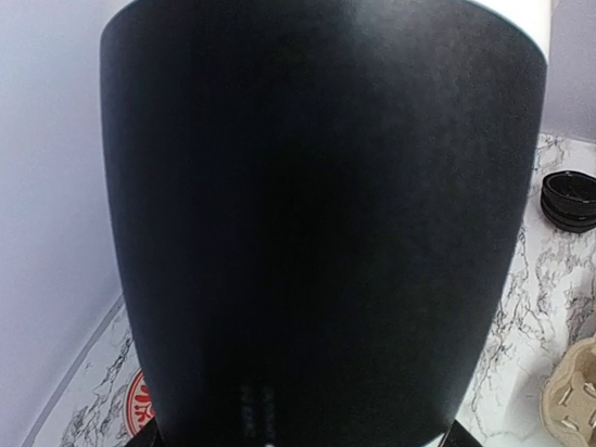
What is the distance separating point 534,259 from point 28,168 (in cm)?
65.2

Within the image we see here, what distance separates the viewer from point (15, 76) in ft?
1.162

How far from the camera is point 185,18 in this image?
0.041m

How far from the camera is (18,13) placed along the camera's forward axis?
329mm

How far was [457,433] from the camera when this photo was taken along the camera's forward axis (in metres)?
0.069

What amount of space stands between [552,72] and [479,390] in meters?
0.495

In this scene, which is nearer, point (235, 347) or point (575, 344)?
point (235, 347)

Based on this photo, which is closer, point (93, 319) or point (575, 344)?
point (575, 344)

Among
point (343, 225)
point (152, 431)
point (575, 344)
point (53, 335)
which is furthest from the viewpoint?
point (53, 335)

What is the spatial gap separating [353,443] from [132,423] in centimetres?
38.8

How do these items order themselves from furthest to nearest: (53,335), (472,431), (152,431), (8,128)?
1. (53,335)
2. (8,128)
3. (472,431)
4. (152,431)

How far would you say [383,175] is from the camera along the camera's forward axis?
44 millimetres

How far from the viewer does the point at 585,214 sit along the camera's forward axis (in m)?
0.326

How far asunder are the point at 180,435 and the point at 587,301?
42.7cm

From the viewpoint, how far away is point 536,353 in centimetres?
30.3

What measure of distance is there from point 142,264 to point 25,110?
0.493 meters

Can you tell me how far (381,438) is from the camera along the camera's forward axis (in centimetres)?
5.5

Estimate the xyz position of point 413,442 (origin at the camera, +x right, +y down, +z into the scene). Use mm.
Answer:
(22, 41, 58)

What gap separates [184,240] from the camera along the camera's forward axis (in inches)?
1.90

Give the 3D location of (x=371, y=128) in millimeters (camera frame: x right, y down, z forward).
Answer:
(9, -11, 42)

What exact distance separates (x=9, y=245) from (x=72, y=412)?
0.258m

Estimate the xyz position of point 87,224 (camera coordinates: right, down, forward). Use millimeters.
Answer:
(-318, 0, 493)

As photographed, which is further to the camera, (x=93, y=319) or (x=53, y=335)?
(x=93, y=319)
